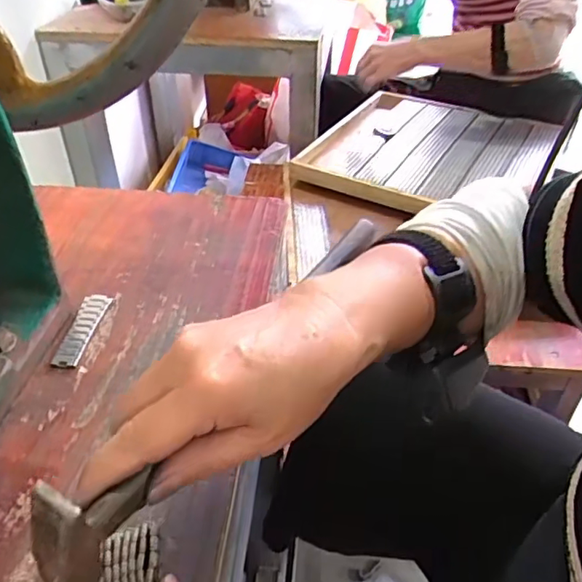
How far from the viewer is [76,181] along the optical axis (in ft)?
3.927

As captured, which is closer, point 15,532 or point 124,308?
point 15,532

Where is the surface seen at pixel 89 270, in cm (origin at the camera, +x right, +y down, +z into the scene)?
(-16.8, -1.7, 47.6)

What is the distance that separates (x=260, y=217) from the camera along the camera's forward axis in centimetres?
54.2

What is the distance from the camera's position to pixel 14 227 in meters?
0.391

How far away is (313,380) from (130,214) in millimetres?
351

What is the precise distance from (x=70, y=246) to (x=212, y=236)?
12.4cm

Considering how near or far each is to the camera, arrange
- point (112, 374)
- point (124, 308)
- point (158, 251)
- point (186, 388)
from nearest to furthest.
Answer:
1. point (186, 388)
2. point (112, 374)
3. point (124, 308)
4. point (158, 251)

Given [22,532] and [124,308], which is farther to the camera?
[124,308]

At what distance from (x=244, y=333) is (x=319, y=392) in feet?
0.138

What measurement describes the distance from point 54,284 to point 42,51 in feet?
2.661

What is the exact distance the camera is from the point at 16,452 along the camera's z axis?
1.113 ft

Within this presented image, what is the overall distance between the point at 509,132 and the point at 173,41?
918 millimetres

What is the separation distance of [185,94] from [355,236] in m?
1.954

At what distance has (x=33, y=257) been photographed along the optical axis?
404 mm

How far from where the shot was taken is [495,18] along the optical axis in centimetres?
113.4

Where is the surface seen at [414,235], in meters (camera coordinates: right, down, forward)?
(0.072, -0.032, 0.330)

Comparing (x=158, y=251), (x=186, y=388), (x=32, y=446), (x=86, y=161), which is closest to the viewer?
(x=186, y=388)

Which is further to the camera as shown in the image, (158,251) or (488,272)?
(158,251)

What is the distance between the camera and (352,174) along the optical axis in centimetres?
97.5

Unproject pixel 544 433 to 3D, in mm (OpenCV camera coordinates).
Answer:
(247, 138, 553)

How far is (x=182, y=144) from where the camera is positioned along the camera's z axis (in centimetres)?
162.2

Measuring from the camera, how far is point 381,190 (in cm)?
94.0
